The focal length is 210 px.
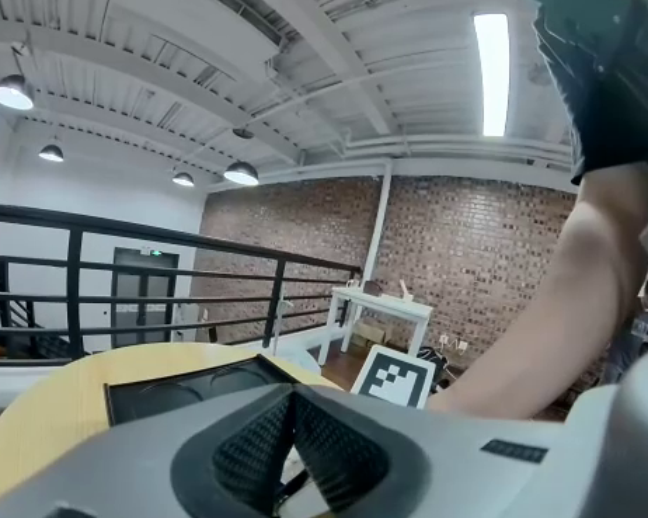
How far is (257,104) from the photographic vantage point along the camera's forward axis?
370.4 cm

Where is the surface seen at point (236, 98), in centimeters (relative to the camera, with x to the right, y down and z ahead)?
(-164.3, -324.9, 351.6)

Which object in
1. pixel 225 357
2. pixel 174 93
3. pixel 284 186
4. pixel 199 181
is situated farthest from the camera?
pixel 199 181

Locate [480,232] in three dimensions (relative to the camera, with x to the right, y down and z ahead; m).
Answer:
(2.738, -0.497, 3.366)

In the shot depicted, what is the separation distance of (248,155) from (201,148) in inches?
60.96

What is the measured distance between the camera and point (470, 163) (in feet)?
11.405

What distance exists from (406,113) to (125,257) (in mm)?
9752

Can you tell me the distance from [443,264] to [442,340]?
4.489 ft

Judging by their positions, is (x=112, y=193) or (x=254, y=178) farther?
(x=112, y=193)

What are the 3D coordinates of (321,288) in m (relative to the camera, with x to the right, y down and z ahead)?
(-0.042, 0.684, 4.909)

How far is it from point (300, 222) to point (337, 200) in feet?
3.777

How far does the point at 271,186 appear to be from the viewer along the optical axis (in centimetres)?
626.2

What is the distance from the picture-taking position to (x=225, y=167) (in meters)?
6.765

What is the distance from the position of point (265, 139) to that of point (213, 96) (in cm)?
154.4

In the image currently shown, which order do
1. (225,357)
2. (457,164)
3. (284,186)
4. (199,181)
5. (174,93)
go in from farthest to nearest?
(199,181), (284,186), (457,164), (174,93), (225,357)

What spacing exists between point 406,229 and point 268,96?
3.648 m

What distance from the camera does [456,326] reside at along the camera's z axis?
3.425 m

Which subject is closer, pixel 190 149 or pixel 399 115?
pixel 399 115

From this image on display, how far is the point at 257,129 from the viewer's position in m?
4.320

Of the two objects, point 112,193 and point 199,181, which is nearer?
point 112,193

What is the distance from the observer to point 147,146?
18.478ft

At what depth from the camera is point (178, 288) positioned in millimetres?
8038

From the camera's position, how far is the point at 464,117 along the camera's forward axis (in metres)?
3.037
